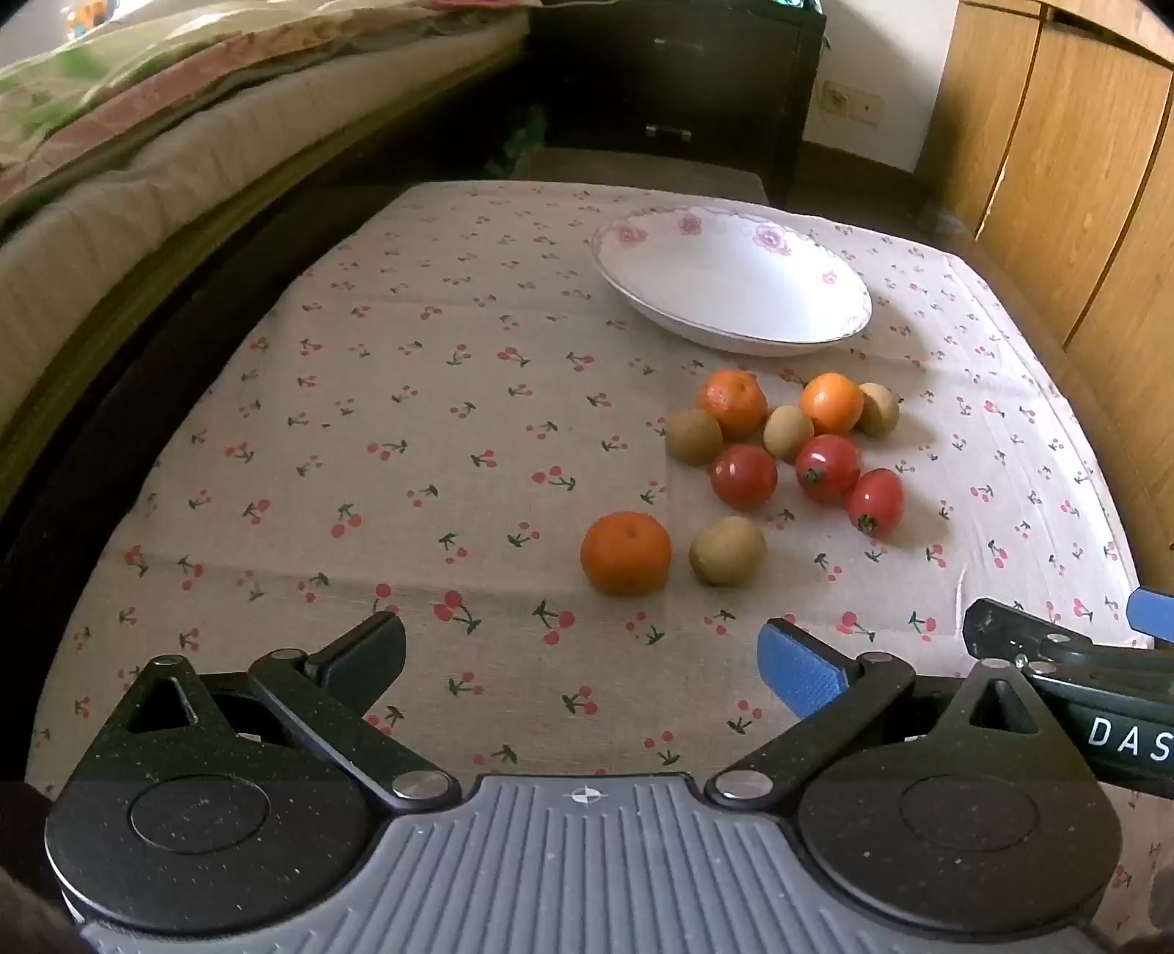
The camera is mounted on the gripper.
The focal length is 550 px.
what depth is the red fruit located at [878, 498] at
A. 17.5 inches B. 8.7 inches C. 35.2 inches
B
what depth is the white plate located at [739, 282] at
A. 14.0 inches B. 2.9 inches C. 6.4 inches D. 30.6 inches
A
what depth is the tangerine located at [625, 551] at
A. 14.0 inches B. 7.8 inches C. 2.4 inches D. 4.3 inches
B
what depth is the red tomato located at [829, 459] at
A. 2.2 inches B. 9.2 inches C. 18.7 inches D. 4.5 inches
B
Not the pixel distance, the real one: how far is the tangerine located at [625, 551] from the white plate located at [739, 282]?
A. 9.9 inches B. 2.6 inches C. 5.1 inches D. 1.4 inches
A
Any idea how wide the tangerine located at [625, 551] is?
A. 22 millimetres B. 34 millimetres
B
